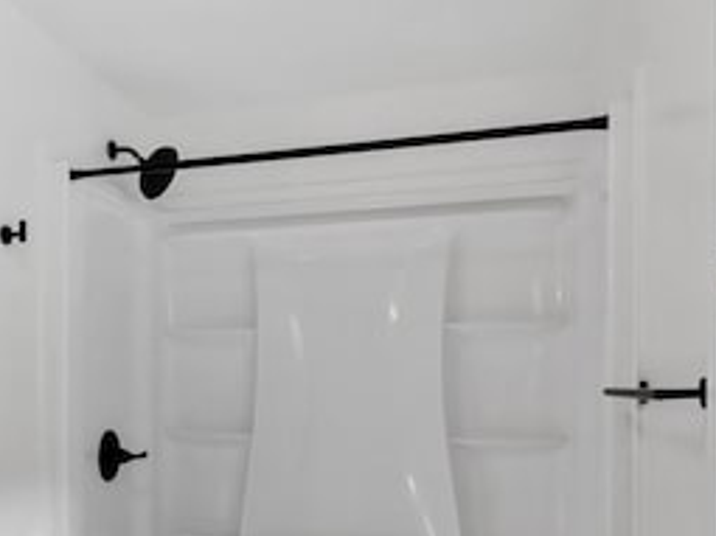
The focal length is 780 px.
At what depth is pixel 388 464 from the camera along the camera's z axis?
2.77m

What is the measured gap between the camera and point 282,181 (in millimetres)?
2852

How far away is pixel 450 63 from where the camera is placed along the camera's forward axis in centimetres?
267

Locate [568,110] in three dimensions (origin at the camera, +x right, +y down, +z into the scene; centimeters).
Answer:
(61, -46, 278)

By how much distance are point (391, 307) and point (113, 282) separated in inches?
38.2

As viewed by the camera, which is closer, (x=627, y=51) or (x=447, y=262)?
(x=627, y=51)

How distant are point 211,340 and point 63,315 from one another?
34.2 inches

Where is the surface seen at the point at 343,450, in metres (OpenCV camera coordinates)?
(-0.06, 0.65, 2.78)

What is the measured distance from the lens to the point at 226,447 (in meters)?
2.89

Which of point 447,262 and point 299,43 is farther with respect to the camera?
point 447,262

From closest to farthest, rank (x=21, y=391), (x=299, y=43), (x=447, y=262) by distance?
1. (x=21, y=391)
2. (x=299, y=43)
3. (x=447, y=262)

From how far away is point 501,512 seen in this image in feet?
9.15

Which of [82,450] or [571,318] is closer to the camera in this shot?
[82,450]

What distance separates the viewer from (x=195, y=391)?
2910 millimetres

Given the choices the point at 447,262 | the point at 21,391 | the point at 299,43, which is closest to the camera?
the point at 21,391

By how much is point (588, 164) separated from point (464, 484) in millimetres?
1100

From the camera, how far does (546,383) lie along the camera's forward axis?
283 cm

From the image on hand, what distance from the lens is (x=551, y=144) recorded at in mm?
2749

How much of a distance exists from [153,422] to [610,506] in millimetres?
1565

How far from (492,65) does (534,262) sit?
65 centimetres

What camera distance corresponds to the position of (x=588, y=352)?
106 inches

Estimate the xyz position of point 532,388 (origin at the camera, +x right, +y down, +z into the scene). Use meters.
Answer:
(0.56, 0.43, 2.84)

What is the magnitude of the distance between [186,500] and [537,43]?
1904mm
